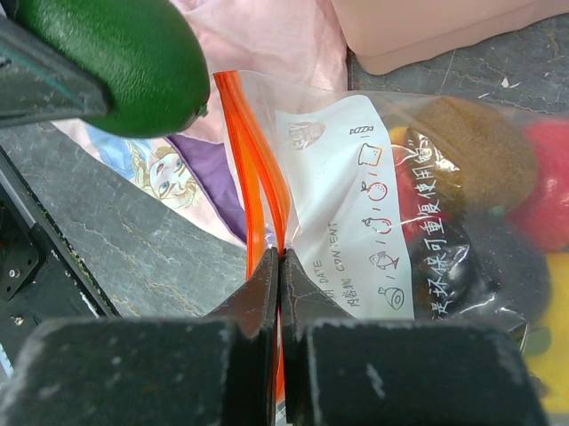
Operator: What's the length of the vector from the surface at 466,240 to the surface at 197,138?
Robot: 26 centimetres
Operator: Can you tell how far the surface at 184,185 is from the camera?
Robot: 33 centimetres
Operator: How much more depth does the surface at 213,303 have than the surface at 397,254?
Robot: 16 centimetres
